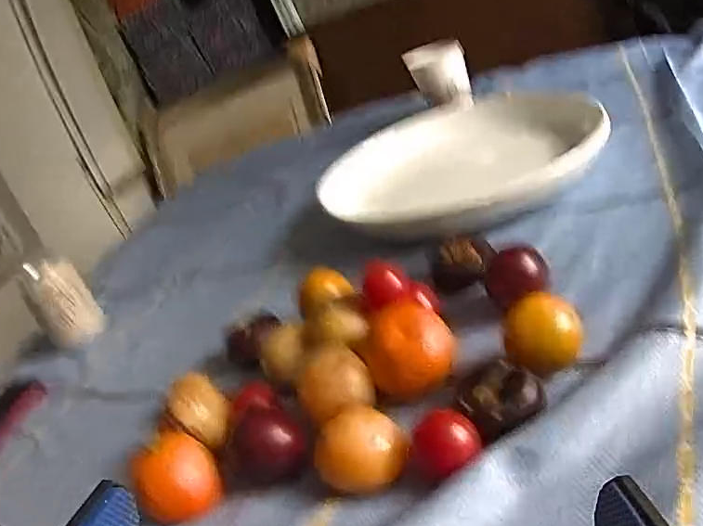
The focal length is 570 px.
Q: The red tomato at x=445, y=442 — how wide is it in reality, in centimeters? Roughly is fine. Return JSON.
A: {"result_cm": 3}
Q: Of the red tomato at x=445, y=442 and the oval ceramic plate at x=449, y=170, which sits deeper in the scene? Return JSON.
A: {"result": "oval ceramic plate"}
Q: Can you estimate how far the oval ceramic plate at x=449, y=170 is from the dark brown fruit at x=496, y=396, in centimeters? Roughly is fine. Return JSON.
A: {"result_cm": 33}
